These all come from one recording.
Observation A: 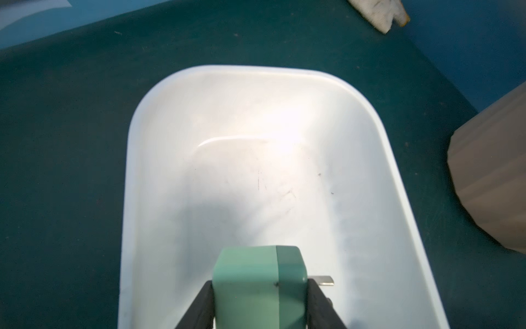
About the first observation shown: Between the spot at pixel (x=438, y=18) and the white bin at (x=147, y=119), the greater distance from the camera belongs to the spot at pixel (x=438, y=18).
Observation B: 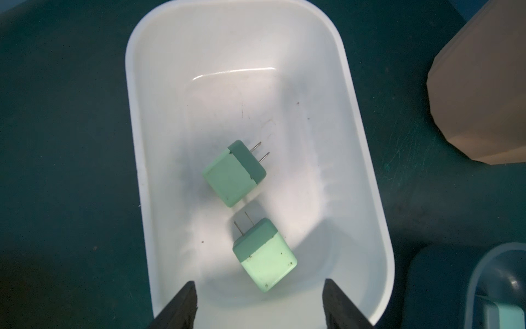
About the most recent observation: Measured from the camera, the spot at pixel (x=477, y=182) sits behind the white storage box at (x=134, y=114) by 9.4cm.
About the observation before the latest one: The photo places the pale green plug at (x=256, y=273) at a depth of 8.5cm.
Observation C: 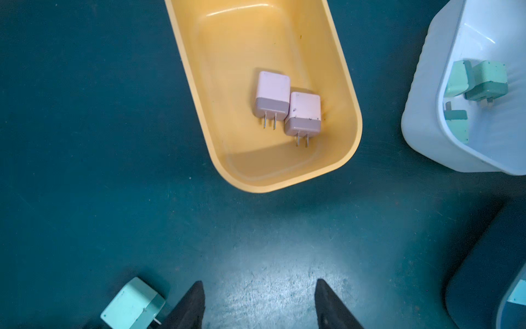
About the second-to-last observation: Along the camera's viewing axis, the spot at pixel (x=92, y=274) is 16.4cm out.
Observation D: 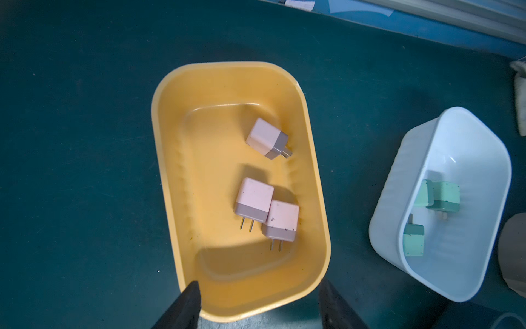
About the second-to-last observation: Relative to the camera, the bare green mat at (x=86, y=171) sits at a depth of 21.8cm.
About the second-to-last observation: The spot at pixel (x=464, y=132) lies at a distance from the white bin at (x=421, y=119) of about 8.6cm.
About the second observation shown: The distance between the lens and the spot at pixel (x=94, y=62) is 18.6cm.
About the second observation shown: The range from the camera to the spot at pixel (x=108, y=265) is 16.7cm.
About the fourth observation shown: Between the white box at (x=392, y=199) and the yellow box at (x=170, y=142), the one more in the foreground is the yellow box.
